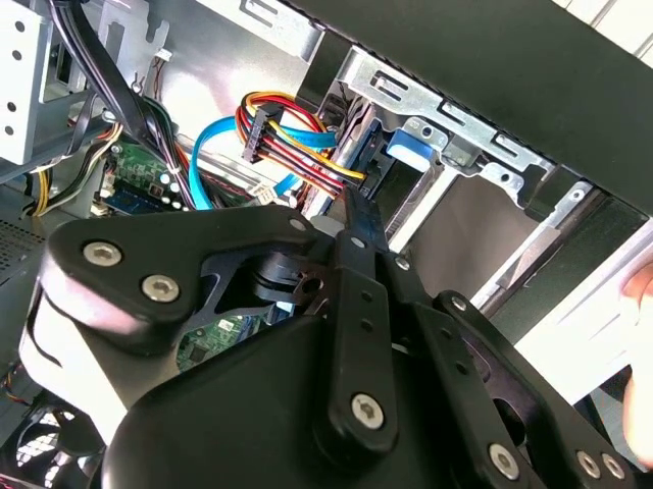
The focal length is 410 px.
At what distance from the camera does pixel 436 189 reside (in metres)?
0.163

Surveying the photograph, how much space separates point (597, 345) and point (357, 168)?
36.8cm

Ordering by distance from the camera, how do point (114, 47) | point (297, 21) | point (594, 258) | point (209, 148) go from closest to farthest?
point (297, 21)
point (594, 258)
point (114, 47)
point (209, 148)

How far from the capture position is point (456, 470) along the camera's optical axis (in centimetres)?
6.6

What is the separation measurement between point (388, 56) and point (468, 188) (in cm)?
17.7

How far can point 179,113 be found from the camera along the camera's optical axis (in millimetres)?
312

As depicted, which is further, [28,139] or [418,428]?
[28,139]

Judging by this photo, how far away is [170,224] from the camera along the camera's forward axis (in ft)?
0.289

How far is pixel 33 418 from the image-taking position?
1.112 feet

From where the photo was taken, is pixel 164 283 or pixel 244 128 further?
pixel 244 128

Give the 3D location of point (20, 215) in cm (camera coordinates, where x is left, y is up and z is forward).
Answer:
(25.1, 2.2, 32.9)

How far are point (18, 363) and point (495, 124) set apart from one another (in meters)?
0.431

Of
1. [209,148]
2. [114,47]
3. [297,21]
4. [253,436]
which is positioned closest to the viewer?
[253,436]

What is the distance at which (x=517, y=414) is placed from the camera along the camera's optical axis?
0.097 m

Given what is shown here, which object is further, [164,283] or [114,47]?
[114,47]

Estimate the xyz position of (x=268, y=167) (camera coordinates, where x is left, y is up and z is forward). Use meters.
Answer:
(0.046, 0.060, 0.327)

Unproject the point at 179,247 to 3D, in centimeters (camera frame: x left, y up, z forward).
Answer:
(3.0, -0.1, 8.3)

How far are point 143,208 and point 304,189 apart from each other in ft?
0.475

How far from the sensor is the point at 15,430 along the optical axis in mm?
324

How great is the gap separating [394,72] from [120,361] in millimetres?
112

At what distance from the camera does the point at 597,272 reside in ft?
1.167

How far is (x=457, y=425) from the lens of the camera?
7.0 centimetres
